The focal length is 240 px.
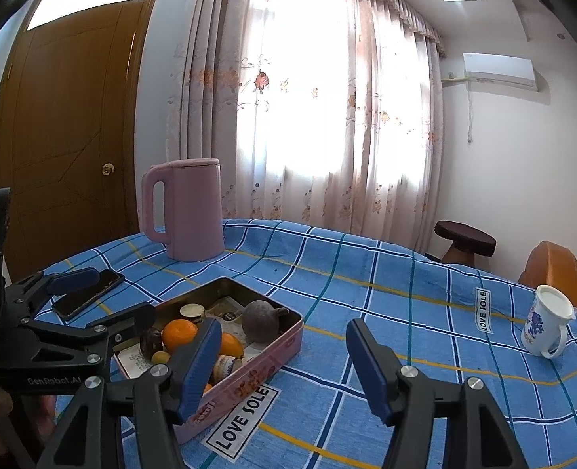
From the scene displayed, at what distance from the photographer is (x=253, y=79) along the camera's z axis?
104.3 cm

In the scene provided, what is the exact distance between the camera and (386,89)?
58.05 inches

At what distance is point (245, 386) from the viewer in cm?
19.8

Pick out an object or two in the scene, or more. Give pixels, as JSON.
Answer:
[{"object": "white mug", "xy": [547, 327]}]

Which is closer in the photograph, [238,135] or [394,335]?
[394,335]

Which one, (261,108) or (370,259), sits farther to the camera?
(261,108)

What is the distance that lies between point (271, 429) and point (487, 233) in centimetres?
256.5

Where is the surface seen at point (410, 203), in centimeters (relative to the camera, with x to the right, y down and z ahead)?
(108.4, -30.0, 196.6)

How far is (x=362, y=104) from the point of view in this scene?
136.2 cm

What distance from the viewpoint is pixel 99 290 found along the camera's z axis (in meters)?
0.334

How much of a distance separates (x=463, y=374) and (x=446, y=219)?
243.9 centimetres

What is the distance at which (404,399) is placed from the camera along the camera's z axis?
62mm

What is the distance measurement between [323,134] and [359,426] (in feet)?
4.518

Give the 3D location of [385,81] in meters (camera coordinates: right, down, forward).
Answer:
(0.716, -1.151, 1.443)

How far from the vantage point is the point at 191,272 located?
1.437ft

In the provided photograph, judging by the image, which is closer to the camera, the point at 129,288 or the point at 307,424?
the point at 307,424

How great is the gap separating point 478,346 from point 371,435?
23.7 cm

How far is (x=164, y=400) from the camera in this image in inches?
2.28
